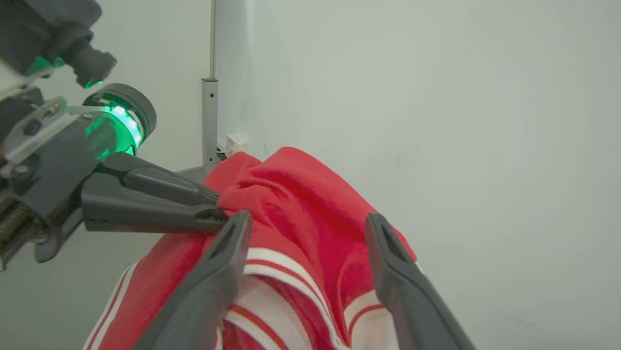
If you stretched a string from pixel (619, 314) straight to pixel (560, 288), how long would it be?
Around 8.3 cm.

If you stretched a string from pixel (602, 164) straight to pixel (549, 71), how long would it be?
Around 15.6 cm.

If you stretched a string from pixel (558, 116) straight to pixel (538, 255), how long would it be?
Around 23.3 cm.

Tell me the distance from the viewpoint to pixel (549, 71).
About 42.5 cm from the camera.

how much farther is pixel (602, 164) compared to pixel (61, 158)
It's 26.5 cm deeper.

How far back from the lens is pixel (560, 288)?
Close to 44.8 cm.

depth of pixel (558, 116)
Its depth is about 42.4 cm.

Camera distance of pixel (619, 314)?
It's roughly 38.9 cm from the lens.

